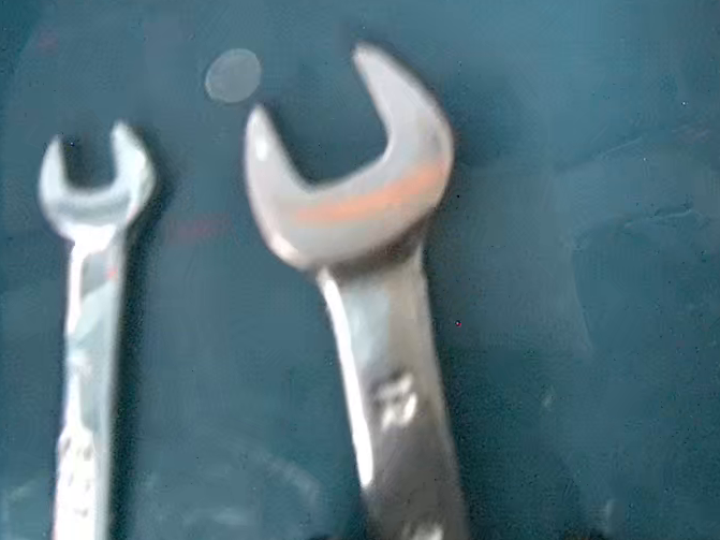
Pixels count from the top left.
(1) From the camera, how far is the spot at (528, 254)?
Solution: 8.9 cm
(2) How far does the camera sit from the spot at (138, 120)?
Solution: 9.1 cm
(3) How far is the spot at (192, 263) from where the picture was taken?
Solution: 9.3 cm
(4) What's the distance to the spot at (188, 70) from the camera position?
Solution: 8.9 cm
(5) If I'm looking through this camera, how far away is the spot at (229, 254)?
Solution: 9.2 cm
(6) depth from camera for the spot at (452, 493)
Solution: 9.0 cm
